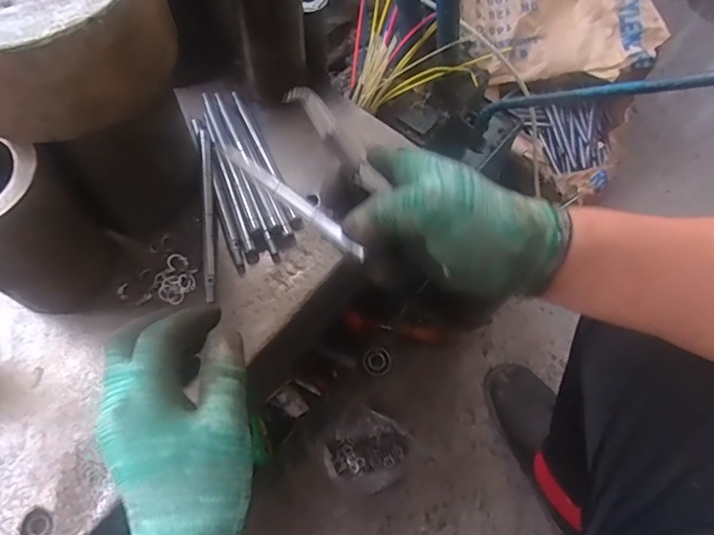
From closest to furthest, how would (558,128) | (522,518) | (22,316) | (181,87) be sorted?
(22,316) < (181,87) < (522,518) < (558,128)

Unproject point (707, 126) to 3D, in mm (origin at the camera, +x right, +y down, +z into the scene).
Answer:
(775, -313, 1127)

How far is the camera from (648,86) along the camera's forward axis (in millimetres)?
441

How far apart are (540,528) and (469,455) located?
139 mm

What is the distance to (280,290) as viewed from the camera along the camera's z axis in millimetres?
436

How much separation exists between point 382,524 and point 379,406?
0.17 meters

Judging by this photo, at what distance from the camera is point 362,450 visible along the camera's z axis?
0.77 metres

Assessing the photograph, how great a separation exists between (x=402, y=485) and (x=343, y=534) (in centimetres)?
11.0

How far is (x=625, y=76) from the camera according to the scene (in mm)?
905

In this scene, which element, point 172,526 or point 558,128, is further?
point 558,128

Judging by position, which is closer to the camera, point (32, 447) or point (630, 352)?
point (32, 447)

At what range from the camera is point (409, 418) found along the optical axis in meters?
0.82

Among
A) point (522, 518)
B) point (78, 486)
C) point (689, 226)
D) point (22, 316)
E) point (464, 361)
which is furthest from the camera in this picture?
point (464, 361)

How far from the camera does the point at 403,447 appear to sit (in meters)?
0.76

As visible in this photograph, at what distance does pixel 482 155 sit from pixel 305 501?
57.1 centimetres

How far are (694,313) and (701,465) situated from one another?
0.467ft

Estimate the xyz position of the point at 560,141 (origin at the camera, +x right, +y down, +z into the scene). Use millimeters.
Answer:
(394, -244, 984)

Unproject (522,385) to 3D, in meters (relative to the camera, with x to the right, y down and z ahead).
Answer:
(0.262, 0.187, 0.805)

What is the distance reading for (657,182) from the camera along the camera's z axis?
1.03 meters

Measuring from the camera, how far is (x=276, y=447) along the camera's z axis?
30.46 inches

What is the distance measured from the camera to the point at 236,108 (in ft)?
1.66

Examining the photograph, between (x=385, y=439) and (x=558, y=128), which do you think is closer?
(x=385, y=439)
